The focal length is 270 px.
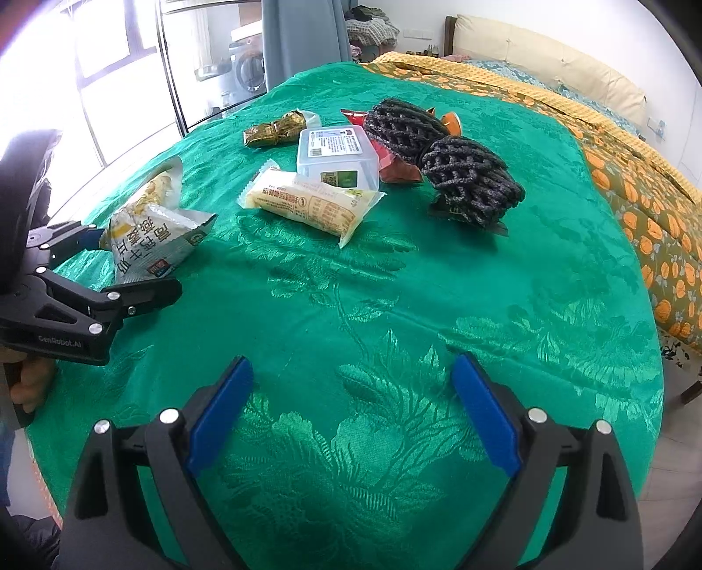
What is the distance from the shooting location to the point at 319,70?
0.503 meters

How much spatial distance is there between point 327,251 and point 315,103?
40.0cm

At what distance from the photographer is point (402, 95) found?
418 millimetres

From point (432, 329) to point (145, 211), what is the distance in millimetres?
174

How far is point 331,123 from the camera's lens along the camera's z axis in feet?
1.029

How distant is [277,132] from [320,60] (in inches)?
66.81

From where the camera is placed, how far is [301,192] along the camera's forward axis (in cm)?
15.5

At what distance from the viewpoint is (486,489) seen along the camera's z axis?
7.6 centimetres

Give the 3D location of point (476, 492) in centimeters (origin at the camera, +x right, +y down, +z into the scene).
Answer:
(5.0, 8.1, 7.6)

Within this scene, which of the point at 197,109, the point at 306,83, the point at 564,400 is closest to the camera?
the point at 564,400

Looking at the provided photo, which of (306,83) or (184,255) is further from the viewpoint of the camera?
(306,83)

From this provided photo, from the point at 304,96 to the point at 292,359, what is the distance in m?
0.547

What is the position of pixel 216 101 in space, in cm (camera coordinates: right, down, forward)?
(-140.2, -197.7, 204.5)

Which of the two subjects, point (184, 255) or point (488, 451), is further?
point (184, 255)

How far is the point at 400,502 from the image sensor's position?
0.254 ft

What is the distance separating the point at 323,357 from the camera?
0.382 feet

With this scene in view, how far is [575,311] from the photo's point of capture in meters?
0.124
